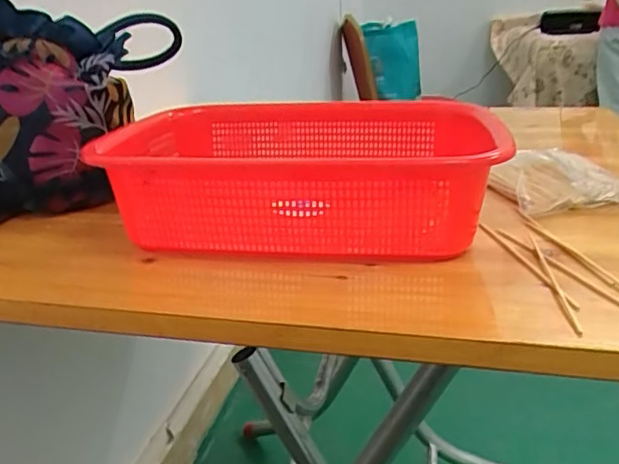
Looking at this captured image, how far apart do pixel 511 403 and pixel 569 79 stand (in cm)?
143.6

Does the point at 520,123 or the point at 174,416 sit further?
the point at 174,416

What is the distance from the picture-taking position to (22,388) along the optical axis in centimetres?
89.7

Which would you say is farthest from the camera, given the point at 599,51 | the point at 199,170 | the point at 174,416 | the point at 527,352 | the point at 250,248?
the point at 599,51

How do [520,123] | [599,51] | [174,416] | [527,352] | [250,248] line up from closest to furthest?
[527,352] → [250,248] → [520,123] → [174,416] → [599,51]

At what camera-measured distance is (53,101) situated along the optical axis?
50.7cm

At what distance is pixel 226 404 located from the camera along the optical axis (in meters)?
1.284

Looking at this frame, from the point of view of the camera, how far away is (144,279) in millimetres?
410

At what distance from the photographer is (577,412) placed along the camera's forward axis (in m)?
1.160

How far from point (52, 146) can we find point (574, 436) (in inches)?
44.25

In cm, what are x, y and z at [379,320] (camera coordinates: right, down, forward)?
(4.5, 5.7, 35.5)

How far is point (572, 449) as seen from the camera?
3.692ft

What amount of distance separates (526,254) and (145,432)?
731 mm

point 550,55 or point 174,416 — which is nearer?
point 174,416

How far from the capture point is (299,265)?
42.2 centimetres

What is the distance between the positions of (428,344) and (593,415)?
1.030 m

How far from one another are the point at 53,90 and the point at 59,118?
2.5 centimetres

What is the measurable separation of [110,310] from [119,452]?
0.647 meters

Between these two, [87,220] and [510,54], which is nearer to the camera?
[87,220]

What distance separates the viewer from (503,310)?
1.146 ft

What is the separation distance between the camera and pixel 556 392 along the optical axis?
1.178 meters

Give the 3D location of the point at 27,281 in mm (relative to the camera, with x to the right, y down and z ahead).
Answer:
(-215, 38, 421)

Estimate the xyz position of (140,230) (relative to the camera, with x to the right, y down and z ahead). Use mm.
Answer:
(-133, -1, 437)
